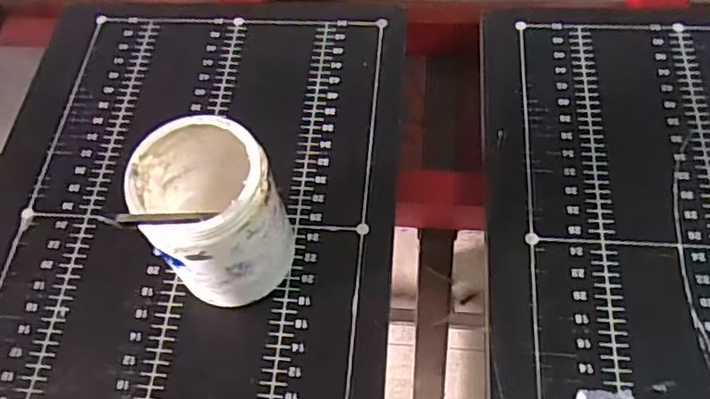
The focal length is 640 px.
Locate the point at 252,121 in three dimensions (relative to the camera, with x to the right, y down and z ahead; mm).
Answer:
(-104, -80, 650)

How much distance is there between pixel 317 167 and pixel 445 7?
0.316 meters

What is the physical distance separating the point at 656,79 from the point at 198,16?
0.497 m

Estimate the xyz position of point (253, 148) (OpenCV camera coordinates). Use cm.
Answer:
(-7.2, -3.6, 45.0)

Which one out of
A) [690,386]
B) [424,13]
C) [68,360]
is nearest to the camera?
[690,386]

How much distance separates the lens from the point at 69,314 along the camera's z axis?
558 mm

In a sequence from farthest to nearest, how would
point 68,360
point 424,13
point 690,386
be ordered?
point 424,13 → point 68,360 → point 690,386

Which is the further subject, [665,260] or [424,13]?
[424,13]

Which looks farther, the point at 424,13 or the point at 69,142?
the point at 424,13

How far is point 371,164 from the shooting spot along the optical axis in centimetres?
61.1

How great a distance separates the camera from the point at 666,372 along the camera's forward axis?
1.624 feet

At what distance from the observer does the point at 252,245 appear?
464mm

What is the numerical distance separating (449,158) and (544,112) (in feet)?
0.498

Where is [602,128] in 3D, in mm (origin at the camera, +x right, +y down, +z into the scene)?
(237, -68, 612)

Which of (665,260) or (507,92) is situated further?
(507,92)

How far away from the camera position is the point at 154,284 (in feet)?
1.831

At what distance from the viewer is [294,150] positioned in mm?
623

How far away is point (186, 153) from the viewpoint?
0.509 metres

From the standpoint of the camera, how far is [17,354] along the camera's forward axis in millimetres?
541

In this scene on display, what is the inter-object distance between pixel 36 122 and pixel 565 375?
564 mm

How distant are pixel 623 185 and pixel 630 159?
0.096ft

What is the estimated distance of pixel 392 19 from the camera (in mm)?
706

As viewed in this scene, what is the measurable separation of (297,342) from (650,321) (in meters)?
0.288
